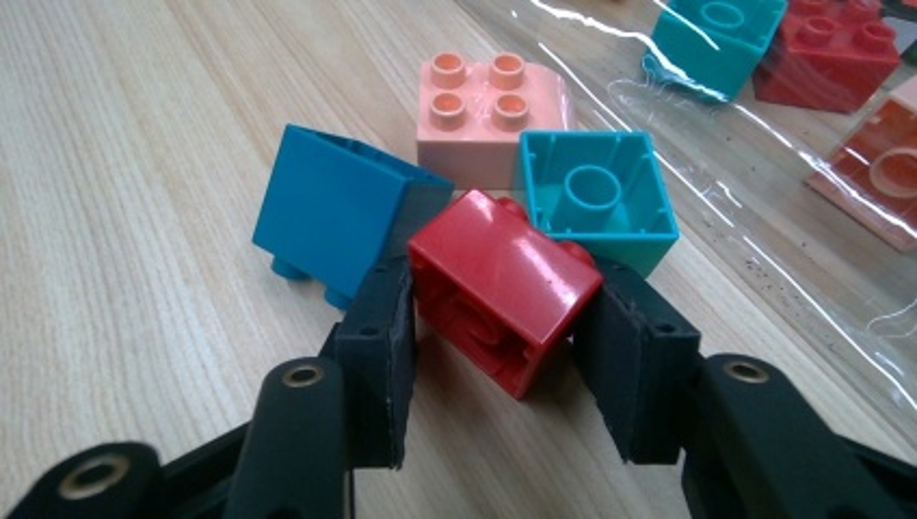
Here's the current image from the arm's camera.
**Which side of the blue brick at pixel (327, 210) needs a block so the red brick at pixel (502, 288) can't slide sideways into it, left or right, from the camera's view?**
Right.

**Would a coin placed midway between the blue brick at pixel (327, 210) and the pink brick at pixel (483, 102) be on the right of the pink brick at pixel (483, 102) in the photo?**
No.

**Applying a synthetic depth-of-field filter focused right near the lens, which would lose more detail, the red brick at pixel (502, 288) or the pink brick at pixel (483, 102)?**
The pink brick.

